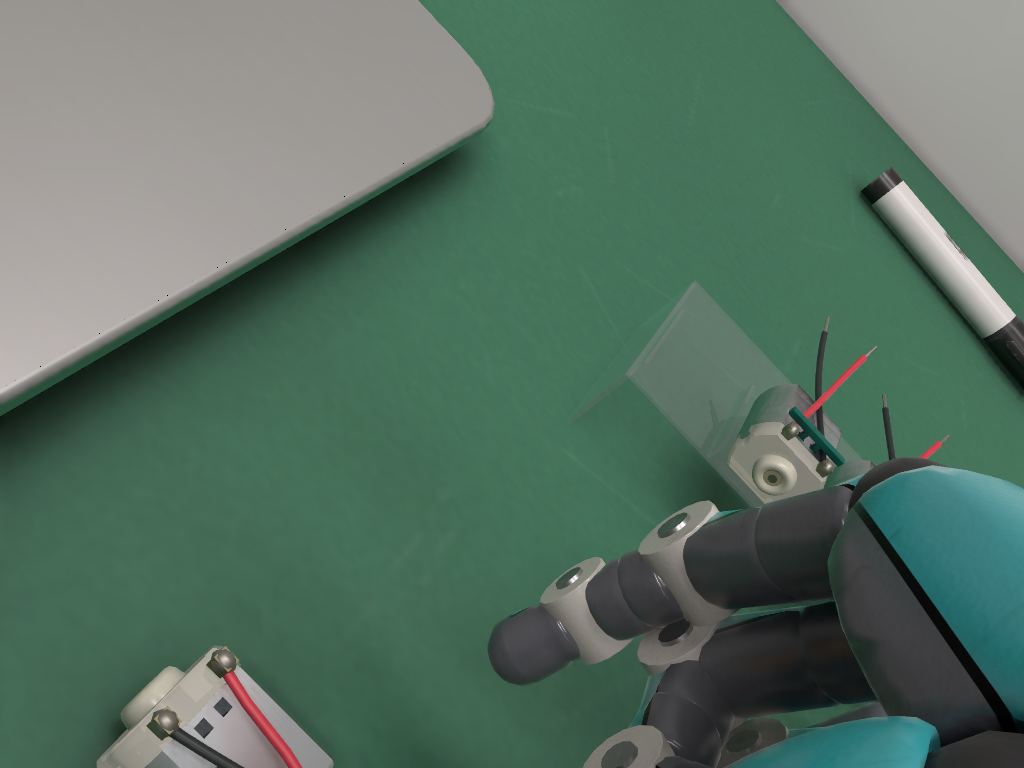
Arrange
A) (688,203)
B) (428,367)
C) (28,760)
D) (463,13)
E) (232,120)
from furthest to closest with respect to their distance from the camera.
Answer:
(688,203) > (463,13) > (428,367) > (232,120) > (28,760)

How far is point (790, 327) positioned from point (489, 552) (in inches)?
6.94

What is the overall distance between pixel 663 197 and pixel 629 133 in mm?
28

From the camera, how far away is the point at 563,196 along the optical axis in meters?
0.285

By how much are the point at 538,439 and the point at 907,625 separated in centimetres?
15.6

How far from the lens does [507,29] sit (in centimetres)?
32.0

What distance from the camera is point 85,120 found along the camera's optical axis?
0.543 ft

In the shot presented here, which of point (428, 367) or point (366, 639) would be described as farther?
point (428, 367)

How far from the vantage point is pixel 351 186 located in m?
0.199

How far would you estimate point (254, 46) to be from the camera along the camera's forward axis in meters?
0.204

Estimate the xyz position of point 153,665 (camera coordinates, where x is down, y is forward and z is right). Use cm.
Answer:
(4.1, 14.2, -5.2)

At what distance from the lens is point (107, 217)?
0.158m

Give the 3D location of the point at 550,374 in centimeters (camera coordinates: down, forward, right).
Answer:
(-0.2, 23.6, 0.9)

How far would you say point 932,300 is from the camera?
431mm

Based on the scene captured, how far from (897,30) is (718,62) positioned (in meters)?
0.173

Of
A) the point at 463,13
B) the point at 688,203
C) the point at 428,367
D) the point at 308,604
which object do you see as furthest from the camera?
the point at 688,203

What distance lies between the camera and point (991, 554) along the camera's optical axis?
2.63 inches

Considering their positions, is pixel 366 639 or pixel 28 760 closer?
pixel 28 760

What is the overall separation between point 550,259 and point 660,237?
0.194 ft

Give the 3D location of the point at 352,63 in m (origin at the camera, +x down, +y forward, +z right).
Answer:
(-0.073, 0.223, -0.036)

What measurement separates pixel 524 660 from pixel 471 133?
0.153 m

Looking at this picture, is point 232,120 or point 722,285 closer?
point 232,120

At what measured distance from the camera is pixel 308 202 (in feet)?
0.619
